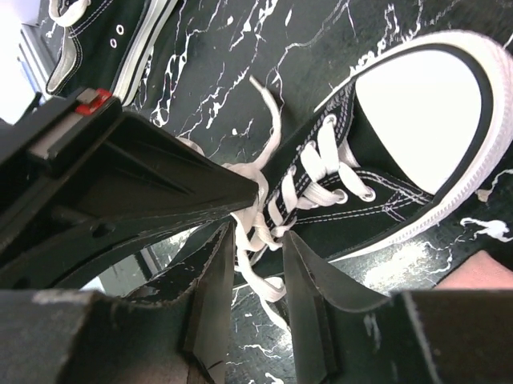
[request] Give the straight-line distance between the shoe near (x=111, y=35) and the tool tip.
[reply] Around 0.271 metres.
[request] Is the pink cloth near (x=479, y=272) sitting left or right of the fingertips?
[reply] Right.
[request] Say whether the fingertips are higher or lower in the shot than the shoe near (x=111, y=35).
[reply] Lower.
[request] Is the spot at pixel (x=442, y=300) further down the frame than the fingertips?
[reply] Yes.
